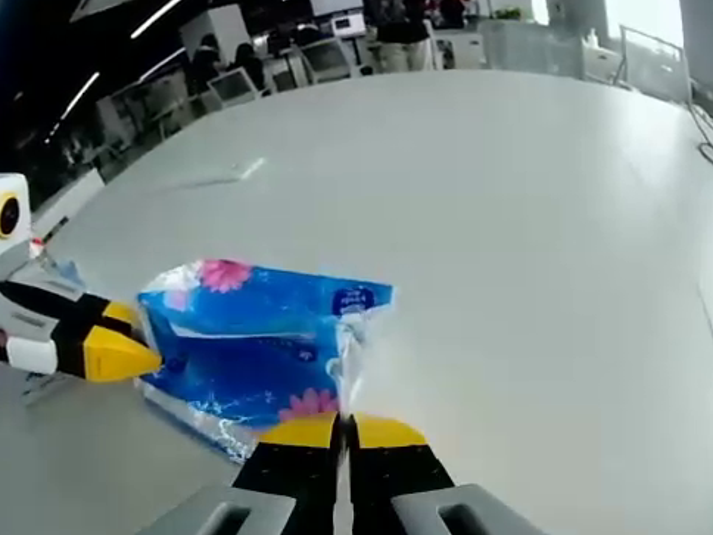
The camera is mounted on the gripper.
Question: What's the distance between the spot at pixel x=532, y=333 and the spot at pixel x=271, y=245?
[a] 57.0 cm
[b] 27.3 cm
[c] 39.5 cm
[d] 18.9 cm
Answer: d

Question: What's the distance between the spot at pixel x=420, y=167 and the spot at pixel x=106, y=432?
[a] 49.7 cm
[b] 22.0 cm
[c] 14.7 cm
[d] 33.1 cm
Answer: d

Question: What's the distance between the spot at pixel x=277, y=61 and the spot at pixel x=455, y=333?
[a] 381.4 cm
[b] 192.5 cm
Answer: a

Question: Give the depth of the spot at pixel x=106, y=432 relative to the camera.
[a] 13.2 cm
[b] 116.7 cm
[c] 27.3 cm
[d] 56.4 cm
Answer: a

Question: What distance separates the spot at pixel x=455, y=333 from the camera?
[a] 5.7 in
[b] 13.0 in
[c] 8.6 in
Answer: a

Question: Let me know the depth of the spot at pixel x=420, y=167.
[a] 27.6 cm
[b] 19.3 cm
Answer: a

